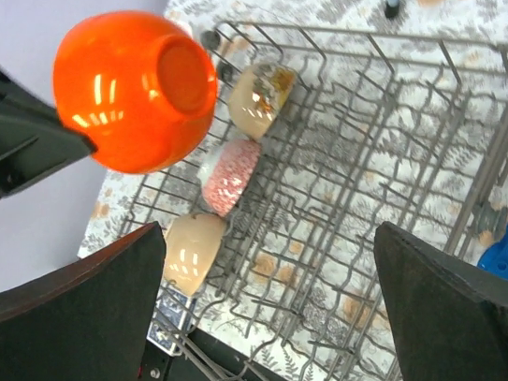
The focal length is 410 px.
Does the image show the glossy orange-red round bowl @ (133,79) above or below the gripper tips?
Above.

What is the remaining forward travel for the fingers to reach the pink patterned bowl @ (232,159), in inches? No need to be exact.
11 in.

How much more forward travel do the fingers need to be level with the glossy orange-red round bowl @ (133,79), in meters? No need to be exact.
0.11 m.

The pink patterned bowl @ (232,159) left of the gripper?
Yes.

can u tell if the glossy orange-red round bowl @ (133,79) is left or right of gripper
Left.

